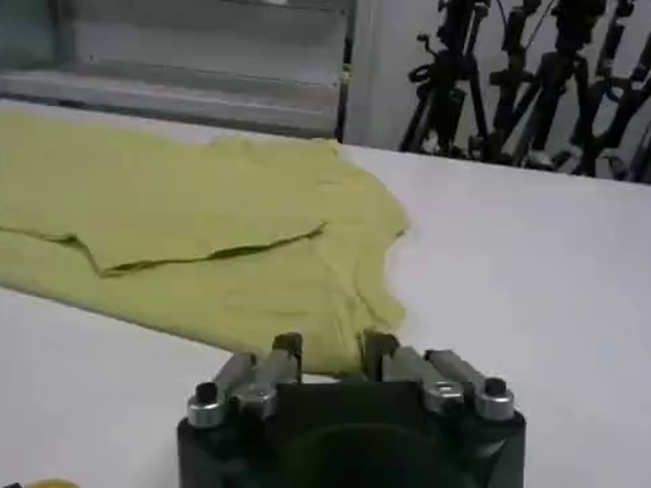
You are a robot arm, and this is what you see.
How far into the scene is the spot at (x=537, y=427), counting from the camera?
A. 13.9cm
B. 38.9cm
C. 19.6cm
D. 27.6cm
C.
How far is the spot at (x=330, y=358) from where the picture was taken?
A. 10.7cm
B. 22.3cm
B.
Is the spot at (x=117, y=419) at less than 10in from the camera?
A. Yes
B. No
A.
